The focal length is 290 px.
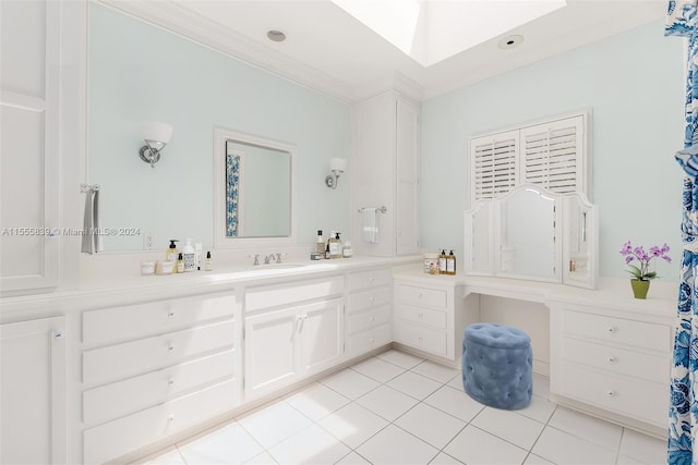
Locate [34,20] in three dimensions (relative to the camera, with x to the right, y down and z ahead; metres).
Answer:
(-1.40, -0.95, 1.32)

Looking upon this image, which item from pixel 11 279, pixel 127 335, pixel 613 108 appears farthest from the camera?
pixel 613 108

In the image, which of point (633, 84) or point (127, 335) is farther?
point (633, 84)

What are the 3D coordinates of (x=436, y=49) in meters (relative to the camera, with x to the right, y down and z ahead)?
(0.85, -1.78, 2.86)

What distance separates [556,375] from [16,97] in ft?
11.1

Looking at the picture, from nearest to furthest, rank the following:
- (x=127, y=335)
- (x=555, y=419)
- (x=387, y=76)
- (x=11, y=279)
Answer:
(x=11, y=279), (x=127, y=335), (x=555, y=419), (x=387, y=76)

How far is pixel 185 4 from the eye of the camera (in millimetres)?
2104

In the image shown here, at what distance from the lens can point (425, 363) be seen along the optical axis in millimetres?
2771

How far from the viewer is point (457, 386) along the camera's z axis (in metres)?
2.36

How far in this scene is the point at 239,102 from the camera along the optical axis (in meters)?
2.55

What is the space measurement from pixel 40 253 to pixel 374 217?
2575 mm

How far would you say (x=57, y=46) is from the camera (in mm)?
1356

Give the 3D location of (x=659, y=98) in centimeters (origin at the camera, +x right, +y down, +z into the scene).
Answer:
(221, -96, 211)

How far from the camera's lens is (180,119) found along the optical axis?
222 centimetres

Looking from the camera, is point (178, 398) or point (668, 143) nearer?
point (178, 398)

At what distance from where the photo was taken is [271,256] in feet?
8.69

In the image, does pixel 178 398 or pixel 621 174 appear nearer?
pixel 178 398

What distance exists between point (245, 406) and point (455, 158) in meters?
3.00

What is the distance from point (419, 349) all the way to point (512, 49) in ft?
9.47

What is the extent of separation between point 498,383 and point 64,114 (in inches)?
116

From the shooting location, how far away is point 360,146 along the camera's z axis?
3.46m

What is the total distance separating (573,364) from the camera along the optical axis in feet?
6.52

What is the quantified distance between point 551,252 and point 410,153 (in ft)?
5.72
